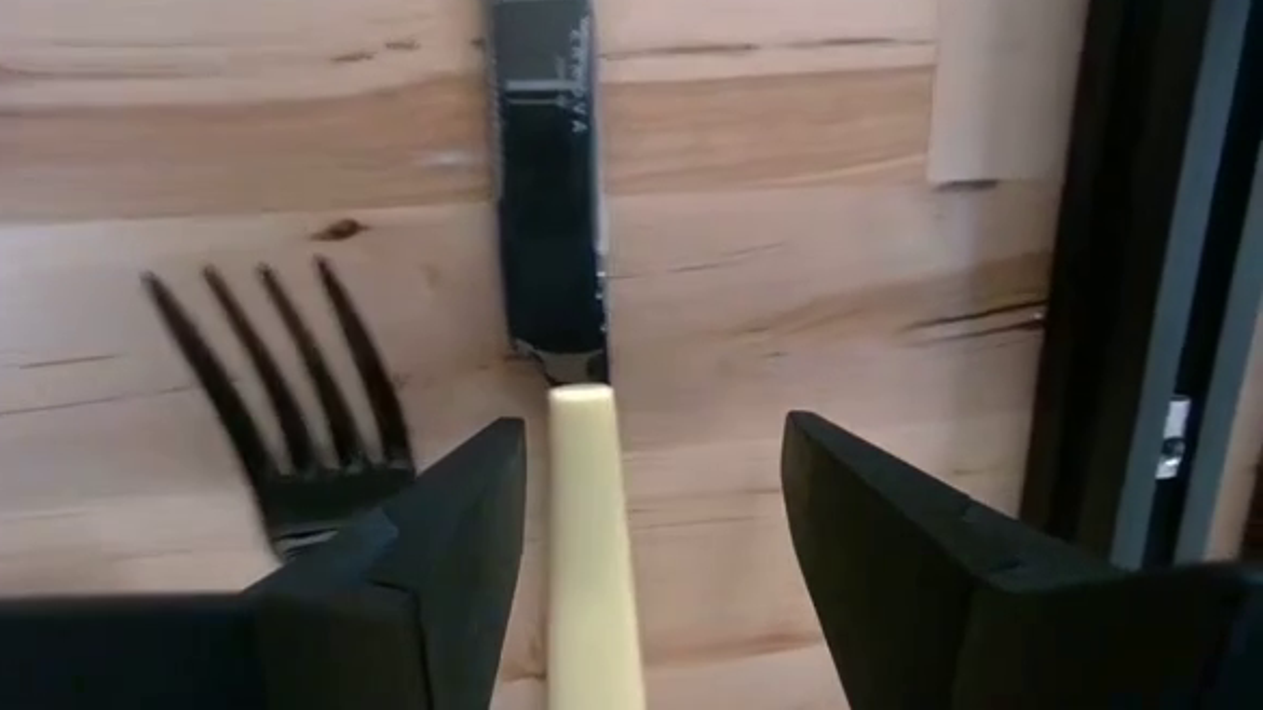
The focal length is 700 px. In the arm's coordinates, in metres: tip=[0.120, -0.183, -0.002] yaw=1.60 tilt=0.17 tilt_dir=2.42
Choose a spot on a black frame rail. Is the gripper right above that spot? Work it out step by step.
Black frame rail: pixel (1156, 257)
Spot straight below the gripper: (650, 435)
Offset right in the picture ≈ 0.075 m
Offset up in the picture ≈ 0.029 m
Picture right, in the arm's axes = (cos(yaw), sin(yaw)) = (cos(1.60), sin(1.60)) = (-0.029, 1.000)
Picture up, in the arm's axes = (-sin(yaw), cos(yaw)) = (-1.000, -0.029)
Move = offset right · picture right + offset up · picture up = 0.075 · (-0.029, 1.000) + 0.029 · (-1.000, -0.029) = (-0.031, 0.074) m
Target = tip + move = (0.120, -0.183) + (-0.031, 0.074) = (0.089, -0.109) m
Length of the move = √((-0.031)² + 0.074²) = 0.080 m
Lined up (within 0.02 m)? 0.080 ≥ 0.02, so no
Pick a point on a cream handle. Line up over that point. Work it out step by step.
Cream handle: pixel (588, 549)
Spot straight below the gripper: (650, 435)
Offset right in the picture ≈ -0.010 m
Offset up in the picture ≈ -0.019 m
Picture right, in the arm's axes = (cos(yaw), sin(yaw)) = (cos(1.60), sin(1.60)) = (-0.029, 1.000)
Picture up, in the arm's axes = (-sin(yaw), cos(yaw)) = (-1.000, -0.029)
Move = offset right · picture right + offset up · picture up = -0.010 · (-0.029, 1.000) + (-0.019) · (-1.000, -0.029) = (0.019, -0.009) m
Target = tip + move = (0.120, -0.183) + (0.019, -0.009) = (0.139, -0.192) m
Length of the move = √(0.019² + (-0.009)²) = 0.021 m
Lined up before moving (within 0.02 m)? 0.021 ≥ 0.02, so no
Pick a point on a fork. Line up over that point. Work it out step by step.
Fork: pixel (286, 398)
Spot straight below the gripper: (650, 435)
Offset right in the picture ≈ -0.055 m
Offset up in the picture ≈ 0.009 m
Picture right, in the arm's axes = (cos(yaw), sin(yaw)) = (cos(1.60), sin(1.60)) = (-0.029, 1.000)
Picture up, in the arm's axes = (-sin(yaw), cos(yaw)) = (-1.000, -0.029)
Move = offset right · picture right + offset up · picture up = -0.055 · (-0.029, 1.000) + 0.009 · (-1.000, -0.029) = (-0.007, -0.055) m
Target = tip + move = (0.120, -0.183) + (-0.007, -0.055) = (0.113, -0.238) m
Length of the move = √((-0.007)² + (-0.055)²) = 0.055 m
Lined up before moving (within 0.02 m)? 0.055 ≥ 0.02, so no
